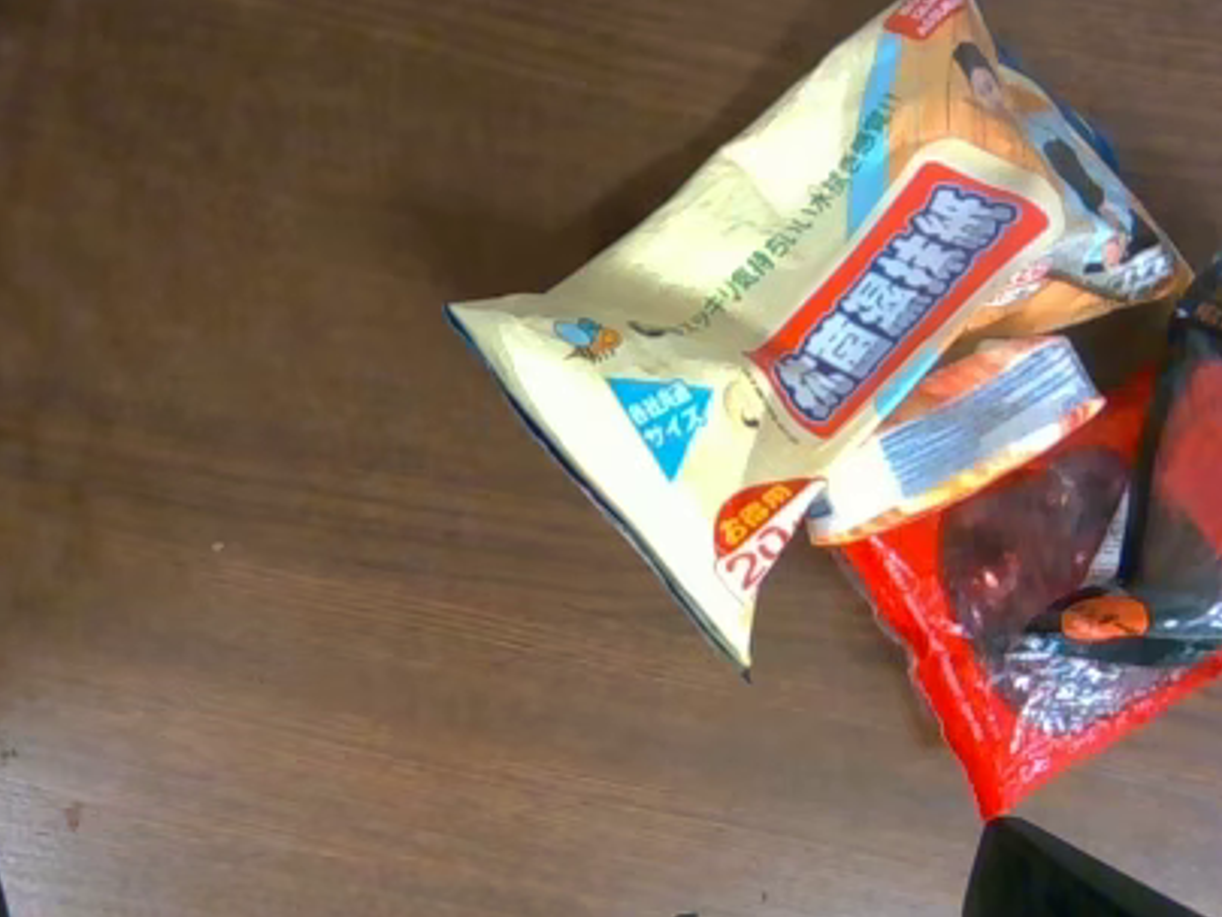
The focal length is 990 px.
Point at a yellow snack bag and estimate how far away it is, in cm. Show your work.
Position in the image: (908, 216)
Edge pixels: (590, 494), (1056, 113)
Span in pixels = √((1056 - 590)² + (494 - 113)²) = 602 px
Actual span ≈ 17.8 cm
Depth = focal length · actual span / span in pixels = 990 · 17.8 / 602 = 29.3 cm
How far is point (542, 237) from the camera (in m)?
0.328
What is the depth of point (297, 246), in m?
0.330
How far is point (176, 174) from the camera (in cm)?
32.9
